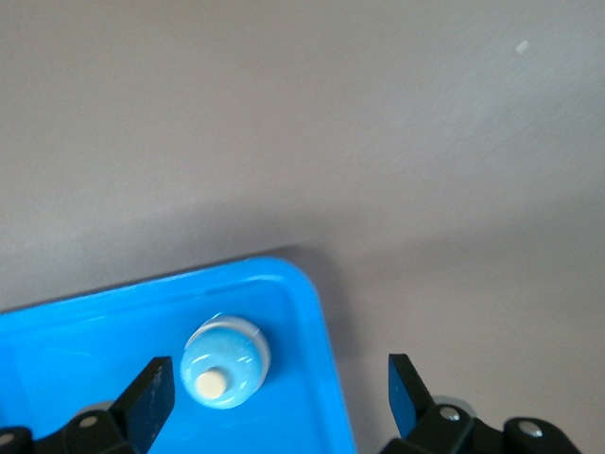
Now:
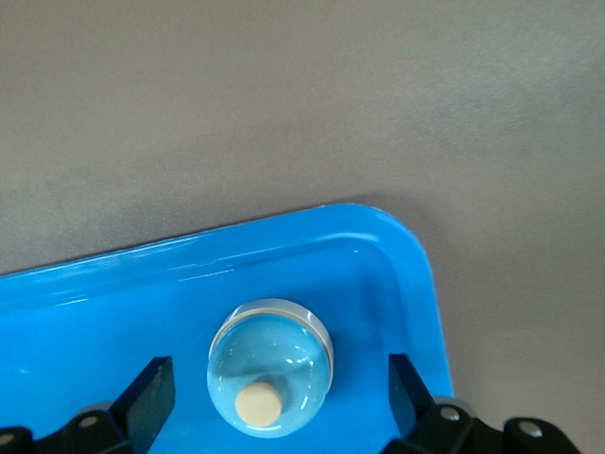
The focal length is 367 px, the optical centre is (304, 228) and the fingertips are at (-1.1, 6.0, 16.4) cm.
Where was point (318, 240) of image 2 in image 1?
[250, 280]
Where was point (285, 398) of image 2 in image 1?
[228, 380]
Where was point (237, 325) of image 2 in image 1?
[202, 334]
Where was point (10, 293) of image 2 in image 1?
[57, 314]
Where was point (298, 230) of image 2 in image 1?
[236, 273]
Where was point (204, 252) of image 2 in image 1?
[181, 286]
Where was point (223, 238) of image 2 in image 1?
[192, 278]
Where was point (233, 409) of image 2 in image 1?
[195, 388]
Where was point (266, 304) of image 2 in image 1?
[221, 319]
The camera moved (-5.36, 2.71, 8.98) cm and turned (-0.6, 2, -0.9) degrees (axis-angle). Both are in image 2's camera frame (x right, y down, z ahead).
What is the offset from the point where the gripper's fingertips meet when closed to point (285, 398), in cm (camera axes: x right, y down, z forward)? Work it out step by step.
Same point in image 1: (228, 380)
Lens distortion: small
With the camera's turn undone = (228, 380) rotated by (0.6, -2, 0.9) degrees = (213, 375)
Disparity in x = 213 - 285 = -72 px
Pixels from centre = 213 - 304 = -91 px
Depth = (focal length * move right - pixels from centre * move ahead) / disparity = (367 * (-5.36) - (-91) * 8.98) / (-72) = (-1967.12 - (-817.18)) / (-72) = -1149.94 / (-72) = 16.0 cm
Right of the camera = (x - centre x) * depth / focal length = (285 - 304) * 16.0 / 367 = -0.8 cm
Down from the camera = (y - centre y) * depth / focal length = (398 - 228) * 16.0 / 367 = 7.4 cm
Offset = (right, down, depth) - fingertips = (-0.8, 7.4, 16.0) - (-1.1, 6.0, 16.4) = (0.3, 1.4, -0.4) cm
Between the fingers? maybe
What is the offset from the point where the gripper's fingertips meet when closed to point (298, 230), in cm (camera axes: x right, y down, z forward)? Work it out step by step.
Same point in image 1: (236, 273)
Lens distortion: small
With the camera's turn undone = (236, 273) rotated by (0.6, -2, 0.9) degrees = (222, 268)
Disparity in x = 222 - 298 = -76 px
Pixels from centre = 222 - 304 = -82 px
Depth = (focal length * move right - pixels from centre * move ahead) / disparity = (367 * (-5.36) - (-82) * 8.98) / (-76) = (-1967.12 - (-736.36)) / (-76) = -1230.76 / (-76) = 16.2 cm
Right of the camera = (x - centre x) * depth / focal length = (298 - 304) * 16.2 / 367 = -0.3 cm
Down from the camera = (y - centre y) * depth / focal length = (230 - 228) * 16.2 / 367 = 0.1 cm
Offset = (right, down, depth) - fingertips = (-0.3, 0.1, 16.2) - (-1.1, 6.0, 16.4) = (0.8, -5.9, -0.2) cm
Between the fingers? no
